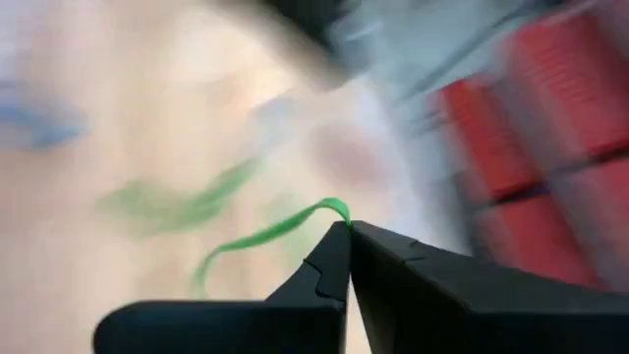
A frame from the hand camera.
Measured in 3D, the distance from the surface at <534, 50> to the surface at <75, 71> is 1349 mm.
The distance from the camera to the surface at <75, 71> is 287 mm.
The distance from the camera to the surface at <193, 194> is 302 mm.
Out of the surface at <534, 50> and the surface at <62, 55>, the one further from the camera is the surface at <534, 50>.
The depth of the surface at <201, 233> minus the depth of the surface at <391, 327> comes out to 226 mm.
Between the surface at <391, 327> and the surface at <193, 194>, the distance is 272 mm.
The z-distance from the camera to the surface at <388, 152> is 534 mm.
